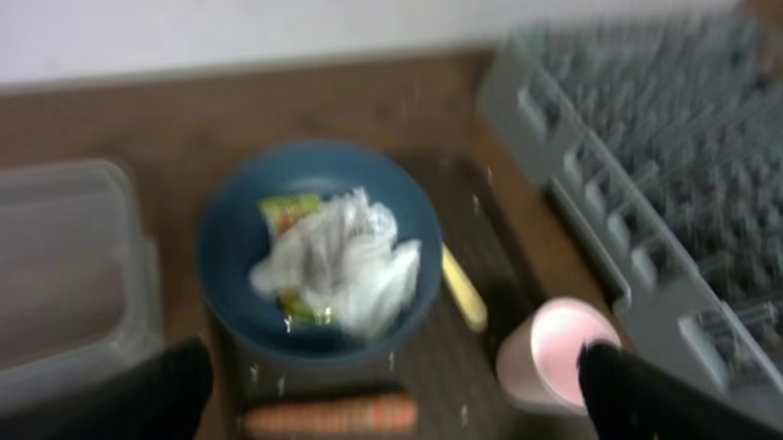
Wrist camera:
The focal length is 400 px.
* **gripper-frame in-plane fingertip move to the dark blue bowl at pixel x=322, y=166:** 69 millimeters to the left and 49 millimeters down
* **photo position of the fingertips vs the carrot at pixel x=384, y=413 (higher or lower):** higher
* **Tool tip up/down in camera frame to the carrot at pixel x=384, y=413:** down
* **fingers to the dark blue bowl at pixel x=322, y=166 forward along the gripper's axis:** 295 millimeters
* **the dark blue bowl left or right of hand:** left
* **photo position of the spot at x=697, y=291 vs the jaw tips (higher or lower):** higher
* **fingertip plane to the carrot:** 130 millimeters
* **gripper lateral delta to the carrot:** 7 millimeters to the left
